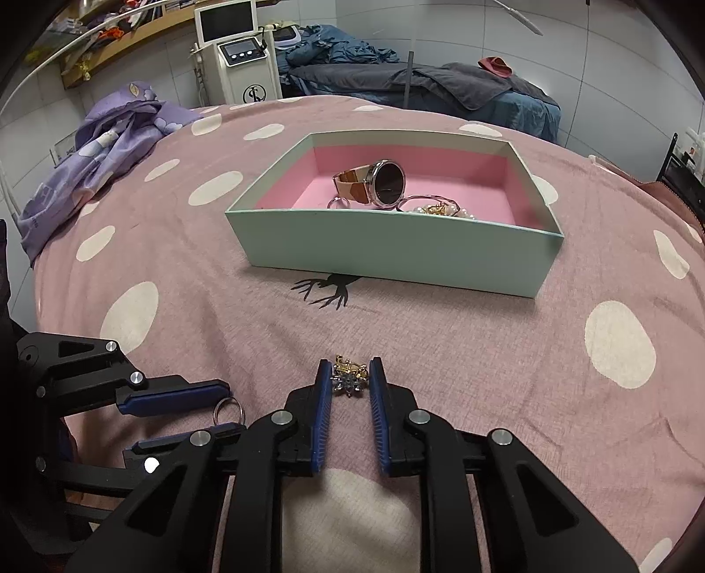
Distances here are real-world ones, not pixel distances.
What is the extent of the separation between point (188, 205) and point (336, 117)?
28.7 centimetres

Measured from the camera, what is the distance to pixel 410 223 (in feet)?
0.415

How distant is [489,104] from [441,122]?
1.485 ft

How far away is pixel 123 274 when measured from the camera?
18.6cm

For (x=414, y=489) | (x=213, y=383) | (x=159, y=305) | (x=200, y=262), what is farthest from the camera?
(x=200, y=262)

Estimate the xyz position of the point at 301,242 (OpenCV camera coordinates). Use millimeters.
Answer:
(-30, -32, 157)

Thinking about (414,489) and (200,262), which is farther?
(200,262)

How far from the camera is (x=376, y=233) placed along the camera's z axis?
0.138 m

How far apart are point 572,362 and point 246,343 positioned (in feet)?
0.595

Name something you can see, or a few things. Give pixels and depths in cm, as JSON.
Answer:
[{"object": "brooch", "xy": [349, 376], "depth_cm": 12.0}]

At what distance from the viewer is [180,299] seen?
16.3 centimetres

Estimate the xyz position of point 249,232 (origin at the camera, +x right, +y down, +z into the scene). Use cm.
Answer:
(-6.6, -4.1, 16.1)

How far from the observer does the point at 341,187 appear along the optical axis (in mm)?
214

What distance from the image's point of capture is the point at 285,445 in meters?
0.070

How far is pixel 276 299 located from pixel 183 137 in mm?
536

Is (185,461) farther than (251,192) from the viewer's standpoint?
No

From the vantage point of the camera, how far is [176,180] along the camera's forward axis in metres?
0.302

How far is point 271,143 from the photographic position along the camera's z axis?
1.098 ft
